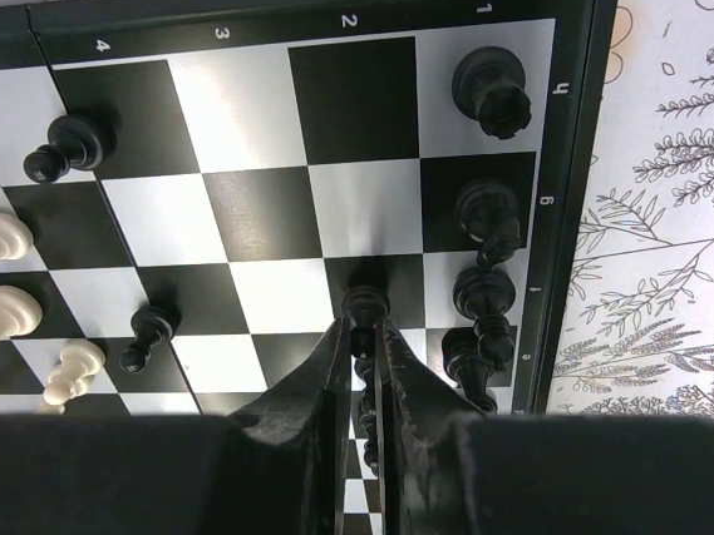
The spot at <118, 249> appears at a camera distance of 6.4 inches.
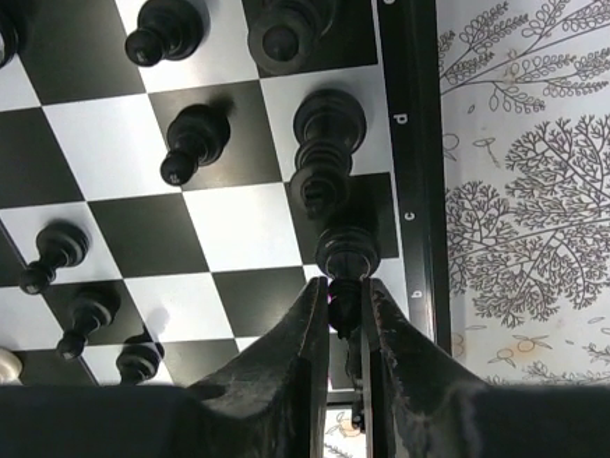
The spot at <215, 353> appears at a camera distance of 8.3 inches.
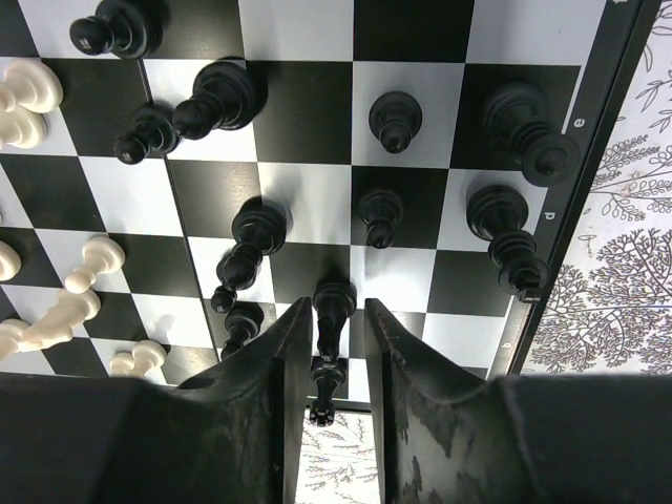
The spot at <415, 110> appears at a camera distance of 4.7 inches.
